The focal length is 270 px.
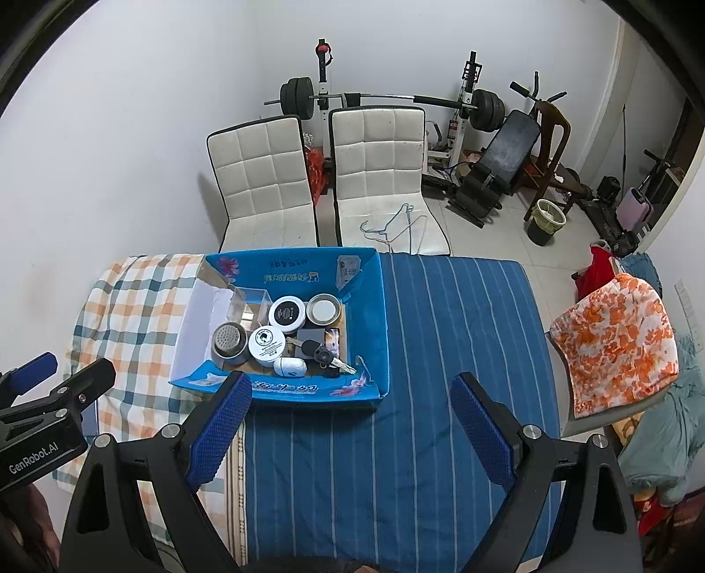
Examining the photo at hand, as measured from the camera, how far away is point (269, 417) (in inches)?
16.40

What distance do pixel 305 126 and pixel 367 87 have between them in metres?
0.549

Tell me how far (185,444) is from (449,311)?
0.516m

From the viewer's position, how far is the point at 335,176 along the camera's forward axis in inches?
41.63

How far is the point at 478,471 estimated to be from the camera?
0.357m

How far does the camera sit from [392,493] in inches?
13.75

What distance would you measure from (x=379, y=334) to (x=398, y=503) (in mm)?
281

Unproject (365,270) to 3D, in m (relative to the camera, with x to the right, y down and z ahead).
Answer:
(0.027, -0.050, 0.471)

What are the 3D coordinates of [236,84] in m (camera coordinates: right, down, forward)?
(-0.675, -1.276, 1.137)

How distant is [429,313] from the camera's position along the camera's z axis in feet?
1.690

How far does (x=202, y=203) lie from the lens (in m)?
1.117

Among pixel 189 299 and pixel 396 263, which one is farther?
pixel 396 263

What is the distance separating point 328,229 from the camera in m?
1.439

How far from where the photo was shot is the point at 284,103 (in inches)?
53.36

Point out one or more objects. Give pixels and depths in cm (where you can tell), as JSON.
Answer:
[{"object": "metal strainer cup", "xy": [228, 340], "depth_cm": 43.0}, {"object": "orange floral cloth", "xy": [617, 339]}, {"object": "white earbud case", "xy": [289, 366], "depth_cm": 42.9}, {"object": "blue cardboard box", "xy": [372, 308], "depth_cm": 42.6}, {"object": "small metal dish", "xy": [324, 308], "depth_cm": 49.2}]

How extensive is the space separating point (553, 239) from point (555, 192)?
0.772 meters

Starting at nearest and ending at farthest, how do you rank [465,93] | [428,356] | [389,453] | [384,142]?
[389,453]
[428,356]
[384,142]
[465,93]

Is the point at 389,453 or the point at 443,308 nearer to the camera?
the point at 389,453
